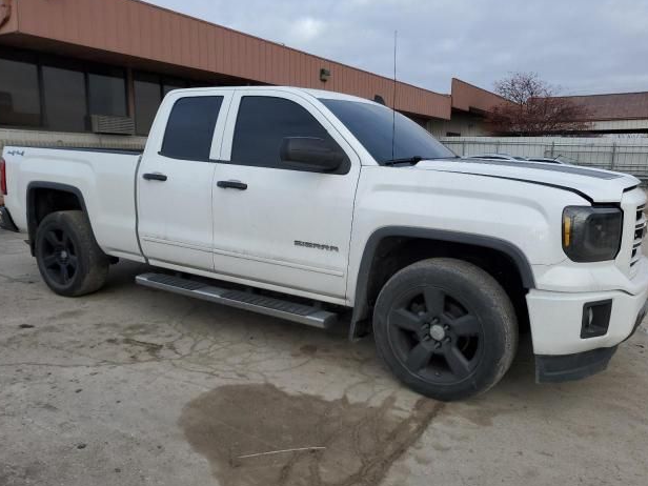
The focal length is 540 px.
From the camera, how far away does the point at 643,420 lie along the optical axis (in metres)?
3.10

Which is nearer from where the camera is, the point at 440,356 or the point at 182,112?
the point at 440,356

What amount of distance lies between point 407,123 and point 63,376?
3.24m

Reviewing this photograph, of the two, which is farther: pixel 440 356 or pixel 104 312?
pixel 104 312

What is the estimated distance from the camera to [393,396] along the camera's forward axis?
3.36 m

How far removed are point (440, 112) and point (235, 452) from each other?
2780 centimetres

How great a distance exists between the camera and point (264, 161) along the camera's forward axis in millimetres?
3837

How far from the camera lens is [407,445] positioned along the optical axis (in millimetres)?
2812

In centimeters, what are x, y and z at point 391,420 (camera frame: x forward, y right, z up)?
(306, 39, -101)

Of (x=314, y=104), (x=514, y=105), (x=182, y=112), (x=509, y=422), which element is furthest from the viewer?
(x=514, y=105)

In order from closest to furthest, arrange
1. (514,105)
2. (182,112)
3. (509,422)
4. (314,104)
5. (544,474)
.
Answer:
(544,474), (509,422), (314,104), (182,112), (514,105)

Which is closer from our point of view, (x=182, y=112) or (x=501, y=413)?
(x=501, y=413)

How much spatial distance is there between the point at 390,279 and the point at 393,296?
0.40 feet

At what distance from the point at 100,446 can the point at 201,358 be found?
1.20 m

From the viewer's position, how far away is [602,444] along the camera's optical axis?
112 inches

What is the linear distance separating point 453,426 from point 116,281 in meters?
4.27

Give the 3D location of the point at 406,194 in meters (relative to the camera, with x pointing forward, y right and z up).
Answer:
(3.24, 0.50, 0.30)

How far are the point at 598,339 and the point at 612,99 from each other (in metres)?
49.6

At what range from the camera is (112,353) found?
3.93 metres

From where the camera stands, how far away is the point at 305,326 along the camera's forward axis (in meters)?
4.64

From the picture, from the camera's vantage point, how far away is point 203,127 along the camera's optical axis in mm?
4250

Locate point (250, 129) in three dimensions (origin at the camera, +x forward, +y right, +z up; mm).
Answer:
(3986, -544, 842)

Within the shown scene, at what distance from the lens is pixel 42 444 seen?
274 centimetres
